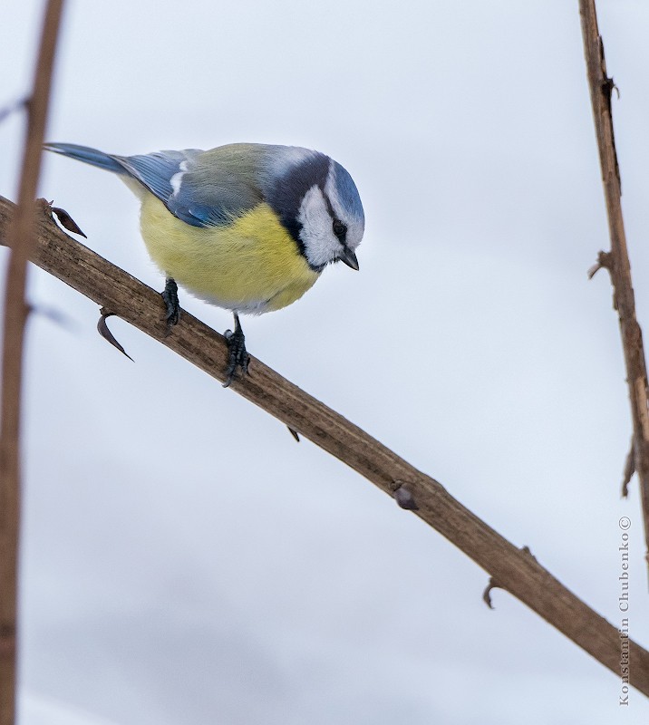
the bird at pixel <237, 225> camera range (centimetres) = 41.4
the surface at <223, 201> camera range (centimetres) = 42.1
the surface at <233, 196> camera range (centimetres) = 42.4
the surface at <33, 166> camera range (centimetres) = 20.8
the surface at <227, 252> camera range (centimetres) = 40.9
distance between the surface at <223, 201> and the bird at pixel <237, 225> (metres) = 0.012
